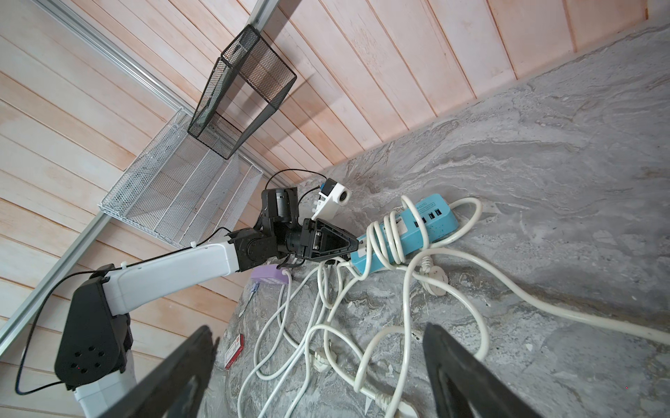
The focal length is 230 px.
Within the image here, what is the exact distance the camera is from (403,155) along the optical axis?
52.0 centimetres

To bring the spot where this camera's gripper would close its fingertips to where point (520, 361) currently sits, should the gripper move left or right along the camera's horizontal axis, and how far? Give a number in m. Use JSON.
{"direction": "right", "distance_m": 0.191}

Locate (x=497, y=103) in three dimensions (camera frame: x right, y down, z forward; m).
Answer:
(0.300, -0.163, 0.398)

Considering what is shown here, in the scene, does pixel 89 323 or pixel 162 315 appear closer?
pixel 89 323

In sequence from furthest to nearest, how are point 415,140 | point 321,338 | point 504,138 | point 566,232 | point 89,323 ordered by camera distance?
1. point 415,140
2. point 321,338
3. point 504,138
4. point 89,323
5. point 566,232

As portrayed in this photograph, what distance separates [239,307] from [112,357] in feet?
1.438

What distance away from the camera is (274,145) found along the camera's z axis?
33.06 inches

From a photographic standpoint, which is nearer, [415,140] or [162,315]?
[415,140]

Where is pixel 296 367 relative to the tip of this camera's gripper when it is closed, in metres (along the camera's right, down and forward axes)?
(-0.048, 0.229, 0.339)

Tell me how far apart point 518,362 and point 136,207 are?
799mm

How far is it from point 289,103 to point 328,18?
243 mm

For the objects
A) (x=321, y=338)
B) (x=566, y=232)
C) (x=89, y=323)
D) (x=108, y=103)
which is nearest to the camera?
(x=566, y=232)

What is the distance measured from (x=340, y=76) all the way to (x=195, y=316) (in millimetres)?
799

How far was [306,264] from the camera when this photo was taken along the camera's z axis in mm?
584

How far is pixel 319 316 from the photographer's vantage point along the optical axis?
0.459m

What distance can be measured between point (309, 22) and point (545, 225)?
0.516m

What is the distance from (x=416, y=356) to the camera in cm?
29.3

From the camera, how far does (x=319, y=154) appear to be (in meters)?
0.791

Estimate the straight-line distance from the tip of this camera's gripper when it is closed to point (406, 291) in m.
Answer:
0.207

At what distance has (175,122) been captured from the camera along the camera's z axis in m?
0.686

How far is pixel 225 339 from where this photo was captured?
2.286 feet

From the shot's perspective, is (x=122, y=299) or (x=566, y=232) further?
(x=122, y=299)

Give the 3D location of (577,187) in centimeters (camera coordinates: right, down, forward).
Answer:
(28.6, -1.9, 26.0)

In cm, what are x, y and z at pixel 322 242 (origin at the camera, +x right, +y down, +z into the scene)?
(0.1, 5.7, 38.9)

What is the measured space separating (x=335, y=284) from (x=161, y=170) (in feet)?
1.867

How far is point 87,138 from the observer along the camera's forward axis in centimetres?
66.3

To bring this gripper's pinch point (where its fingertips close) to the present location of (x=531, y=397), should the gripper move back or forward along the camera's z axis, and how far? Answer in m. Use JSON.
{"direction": "forward", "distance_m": 0.113}
